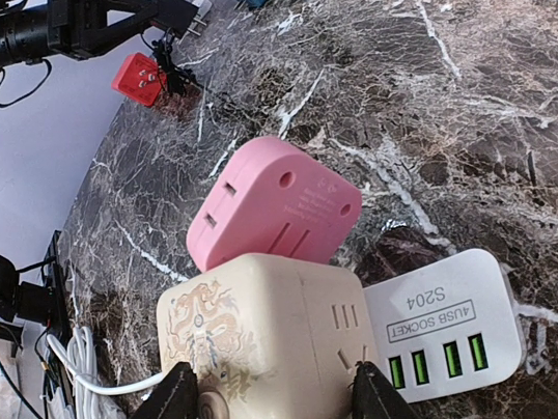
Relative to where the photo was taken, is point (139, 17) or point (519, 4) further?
point (139, 17)

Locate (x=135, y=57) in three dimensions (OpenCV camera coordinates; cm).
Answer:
(-19.7, -20.8, 43.1)

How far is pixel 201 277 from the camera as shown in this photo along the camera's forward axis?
0.351 feet

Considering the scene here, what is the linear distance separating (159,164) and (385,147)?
0.270 meters

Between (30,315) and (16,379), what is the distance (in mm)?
318

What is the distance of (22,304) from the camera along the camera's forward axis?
0.440 meters

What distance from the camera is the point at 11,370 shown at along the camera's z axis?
594 mm

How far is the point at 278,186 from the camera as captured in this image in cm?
11.7

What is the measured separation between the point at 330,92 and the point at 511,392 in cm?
20.6

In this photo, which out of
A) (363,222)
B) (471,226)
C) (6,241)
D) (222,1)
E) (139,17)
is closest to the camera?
(471,226)

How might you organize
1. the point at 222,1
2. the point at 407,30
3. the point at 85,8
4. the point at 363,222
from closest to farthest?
the point at 363,222 → the point at 407,30 → the point at 85,8 → the point at 222,1

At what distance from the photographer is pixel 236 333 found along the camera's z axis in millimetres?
91

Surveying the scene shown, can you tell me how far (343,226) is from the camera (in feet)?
0.500

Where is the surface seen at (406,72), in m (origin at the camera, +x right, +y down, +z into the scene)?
(0.077, -0.083, 0.195)

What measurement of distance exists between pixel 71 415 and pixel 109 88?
0.569 metres

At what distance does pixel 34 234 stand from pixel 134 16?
1.880 feet

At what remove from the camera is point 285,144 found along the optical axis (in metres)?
0.118

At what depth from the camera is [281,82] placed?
0.275m

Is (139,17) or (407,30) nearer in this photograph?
(407,30)

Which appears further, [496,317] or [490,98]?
[490,98]

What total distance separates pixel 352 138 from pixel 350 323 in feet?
0.416

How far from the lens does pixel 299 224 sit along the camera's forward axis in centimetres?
13.4

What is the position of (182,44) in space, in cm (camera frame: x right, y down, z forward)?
(-14.6, -24.8, 48.3)
